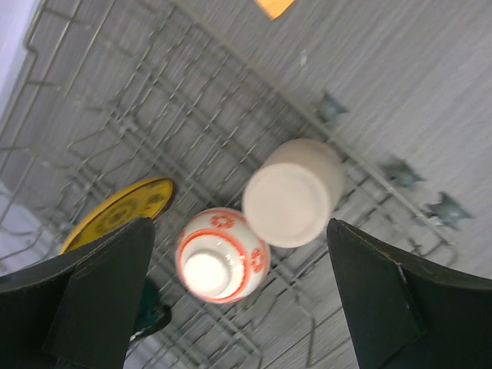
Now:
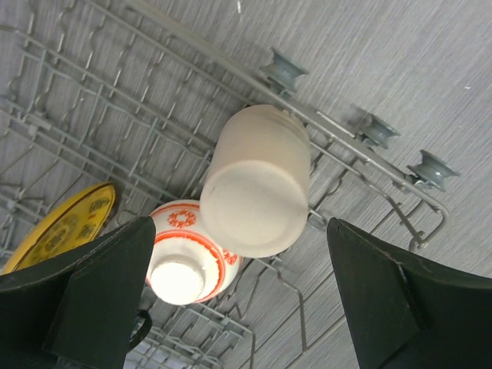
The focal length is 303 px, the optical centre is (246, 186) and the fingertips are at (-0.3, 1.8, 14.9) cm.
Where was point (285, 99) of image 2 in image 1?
[328, 128]
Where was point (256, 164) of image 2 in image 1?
[295, 166]
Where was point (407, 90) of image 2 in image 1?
[438, 146]
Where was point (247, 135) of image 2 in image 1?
[291, 150]
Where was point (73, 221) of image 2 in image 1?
[134, 206]
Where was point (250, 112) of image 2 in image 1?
[297, 141]
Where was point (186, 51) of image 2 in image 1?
[255, 87]
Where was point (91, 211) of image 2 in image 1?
[148, 203]
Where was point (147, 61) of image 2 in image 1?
[223, 90]
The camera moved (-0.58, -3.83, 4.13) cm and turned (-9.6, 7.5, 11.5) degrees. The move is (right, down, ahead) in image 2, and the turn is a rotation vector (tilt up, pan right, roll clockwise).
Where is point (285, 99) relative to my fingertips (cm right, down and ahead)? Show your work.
In image 1: (328, 128)
Lens distortion: small
Without the rotation = (328, 128) rotated by (9.6, -7.5, -11.5) degrees = (271, 64)
Parallax in y = 64 - 99 = -35 px
Pixels from centre = 64 - 186 = -122 px
Depth = (focal length × move down - pixels from centre × move ahead) / parallax = (303 × (-3.83) - (-122) × 4.13) / (-35) = (-1160.49 - (-503.86)) / (-35) = -656.63 / (-35) = 18.8 cm
Right of the camera = (x - centre x) × depth / focal length = (285 - 246) × 18.8 / 303 = 2.4 cm
Down from the camera = (y - centre y) × depth / focal length = (99 - 186) × 18.8 / 303 = -5.4 cm
From the fingertips = (right, down, depth) - fingertips = (2.4, -5.4, 18.8) - (-0.3, 1.8, 14.9) = (2.7, -7.2, 3.9) cm
Would closing now pinch that exact spot? no
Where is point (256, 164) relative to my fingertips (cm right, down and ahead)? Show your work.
In image 1: (295, 166)
Lens distortion: small
Without the rotation = (295, 166) rotated by (9.6, -7.5, -11.5) degrees = (246, 109)
Parallax in y = 109 - 164 = -55 px
Pixels from centre = 109 - 186 = -77 px
Depth = (focal length × move down - pixels from centre × move ahead) / parallax = (303 × (-3.83) - (-77) × 4.13) / (-55) = (-1160.49 - (-318.01)) / (-55) = -842.48 / (-55) = 15.3 cm
Right of the camera = (x - centre x) × depth / focal length = (256 - 246) × 15.3 / 303 = 0.5 cm
Down from the camera = (y - centre y) × depth / focal length = (164 - 186) × 15.3 / 303 = -1.1 cm
From the fingertips = (right, down, depth) - fingertips = (0.5, -1.1, 15.3) - (-0.3, 1.8, 14.9) = (0.8, -2.9, 0.4) cm
Would closing now pinch that exact spot? no
